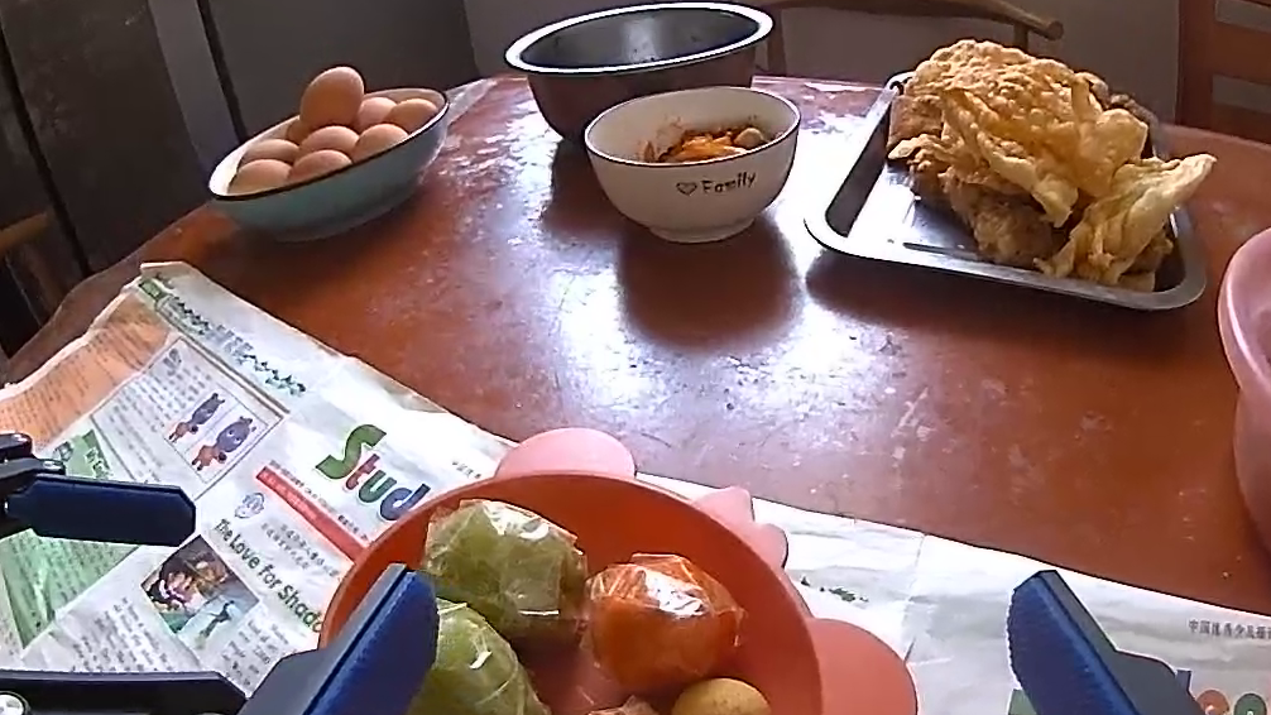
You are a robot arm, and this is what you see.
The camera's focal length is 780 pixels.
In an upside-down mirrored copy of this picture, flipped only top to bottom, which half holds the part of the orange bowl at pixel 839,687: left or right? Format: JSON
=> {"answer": "right"}
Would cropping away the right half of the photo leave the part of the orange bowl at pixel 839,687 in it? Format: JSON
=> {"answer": "no"}
